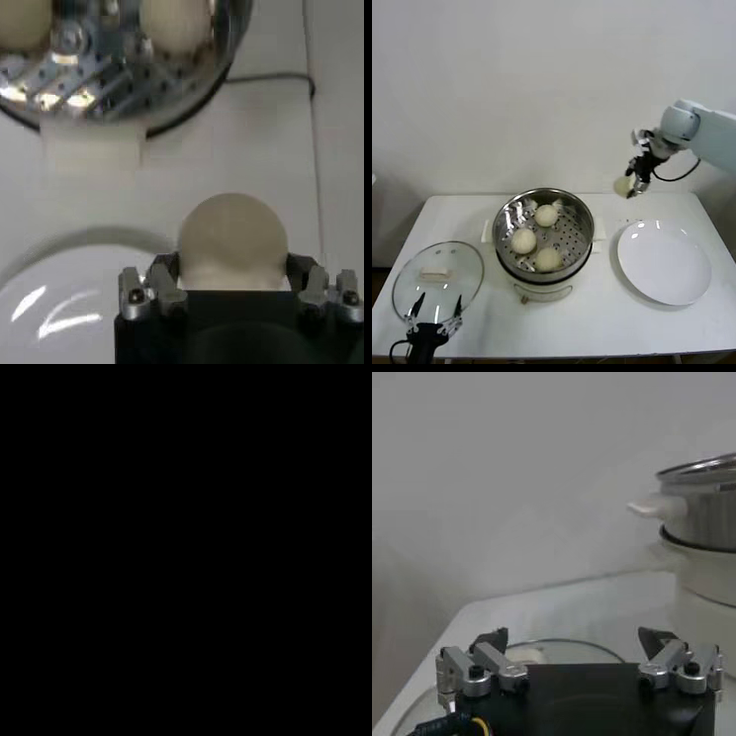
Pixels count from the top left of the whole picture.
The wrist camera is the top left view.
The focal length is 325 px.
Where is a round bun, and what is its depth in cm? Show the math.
Location: (233, 240)
Opposite edges: (179, 242), (287, 242)
Apparent span = 287 - 179 = 108 px
True span ≈ 7.2 cm
Distance from the camera = focal length · true span / apparent span = 325 · 7.2 / 108 = 21.7 cm
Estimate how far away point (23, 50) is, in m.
0.325
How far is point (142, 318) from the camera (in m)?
0.142
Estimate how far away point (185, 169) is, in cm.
49.0
